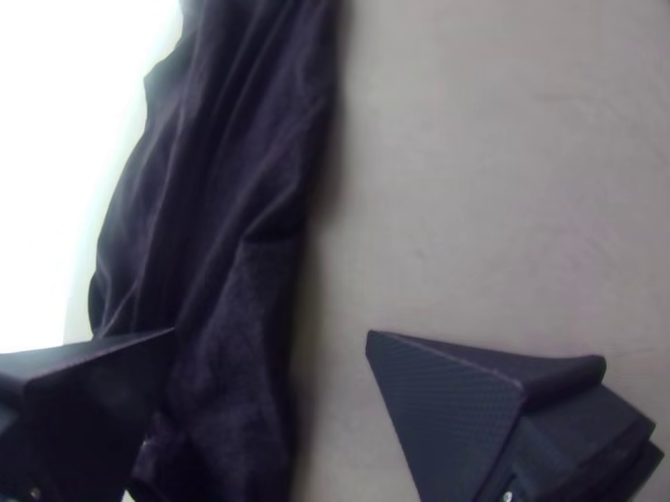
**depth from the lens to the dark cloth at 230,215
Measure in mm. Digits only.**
160

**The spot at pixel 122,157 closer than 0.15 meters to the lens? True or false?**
False

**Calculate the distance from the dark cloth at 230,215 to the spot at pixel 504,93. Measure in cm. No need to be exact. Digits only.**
14

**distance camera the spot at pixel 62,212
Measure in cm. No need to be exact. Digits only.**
42

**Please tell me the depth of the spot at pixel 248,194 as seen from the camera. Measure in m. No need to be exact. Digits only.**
0.15

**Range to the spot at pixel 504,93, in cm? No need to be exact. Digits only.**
11

